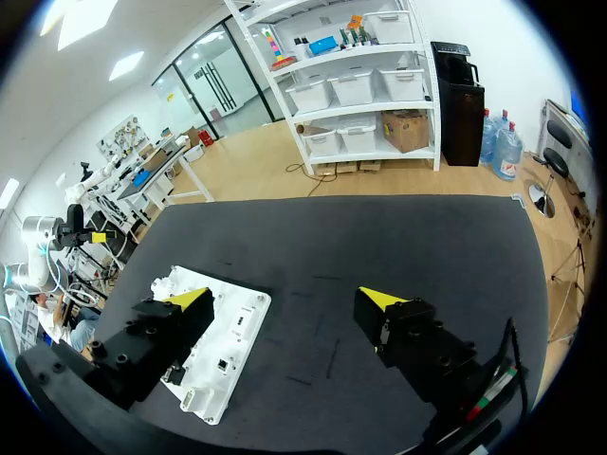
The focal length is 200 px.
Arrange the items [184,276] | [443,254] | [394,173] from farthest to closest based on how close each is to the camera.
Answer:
[394,173]
[184,276]
[443,254]

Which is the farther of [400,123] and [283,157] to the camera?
[283,157]

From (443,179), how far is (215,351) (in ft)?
5.17

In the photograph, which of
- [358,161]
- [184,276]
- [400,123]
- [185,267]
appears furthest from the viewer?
[358,161]

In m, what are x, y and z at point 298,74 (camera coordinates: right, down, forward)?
(0.047, -1.311, 1.427)

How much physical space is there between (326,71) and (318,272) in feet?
5.45

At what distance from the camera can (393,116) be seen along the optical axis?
111.8 centimetres

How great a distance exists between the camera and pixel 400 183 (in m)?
1.27

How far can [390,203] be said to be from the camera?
1.109 feet

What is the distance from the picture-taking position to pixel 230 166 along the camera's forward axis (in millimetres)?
2489

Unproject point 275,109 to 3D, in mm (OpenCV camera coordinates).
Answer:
(-286, -1847, 2913)

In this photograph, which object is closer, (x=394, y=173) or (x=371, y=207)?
(x=371, y=207)

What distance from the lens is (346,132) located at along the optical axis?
133.0cm

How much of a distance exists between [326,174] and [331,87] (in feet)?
2.39

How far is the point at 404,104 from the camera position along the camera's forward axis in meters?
0.96

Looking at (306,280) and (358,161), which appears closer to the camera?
(306,280)

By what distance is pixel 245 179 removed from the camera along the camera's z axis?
209.0cm

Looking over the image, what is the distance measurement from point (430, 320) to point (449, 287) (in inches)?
8.48

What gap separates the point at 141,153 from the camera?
248.6 centimetres

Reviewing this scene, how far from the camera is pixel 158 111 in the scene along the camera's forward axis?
2.80 m

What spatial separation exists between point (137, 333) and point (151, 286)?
0.48 meters

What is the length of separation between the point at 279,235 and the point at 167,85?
4.17 meters

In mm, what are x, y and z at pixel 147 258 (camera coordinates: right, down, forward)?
(-493, 123, 543)
